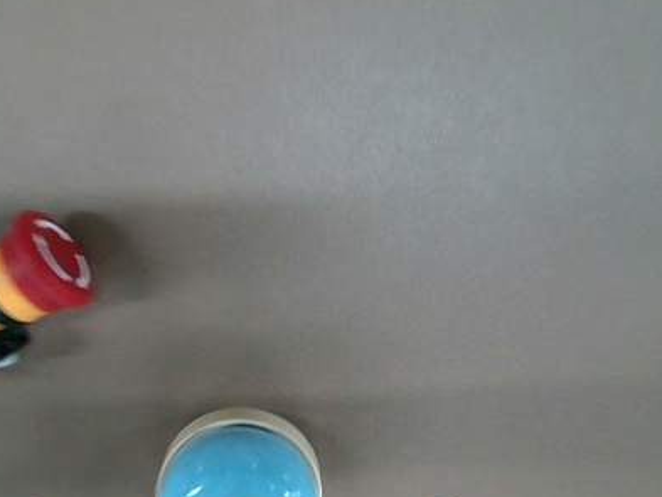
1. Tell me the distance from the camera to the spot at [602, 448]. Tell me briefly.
Approximately 268 millimetres.
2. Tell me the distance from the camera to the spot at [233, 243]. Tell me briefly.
247 millimetres, roughly.
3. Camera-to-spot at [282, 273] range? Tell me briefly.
250 millimetres.
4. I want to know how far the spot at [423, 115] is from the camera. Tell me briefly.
Somewhere near 248 millimetres.
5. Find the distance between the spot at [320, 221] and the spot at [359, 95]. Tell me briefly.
Roughly 49 millimetres in a straight line.
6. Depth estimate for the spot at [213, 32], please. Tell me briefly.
Depth: 239 millimetres.
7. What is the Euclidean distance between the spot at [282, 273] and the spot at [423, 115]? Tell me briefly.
Looks like 79 millimetres.
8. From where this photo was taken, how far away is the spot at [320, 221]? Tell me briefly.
Roughly 249 millimetres from the viewpoint.
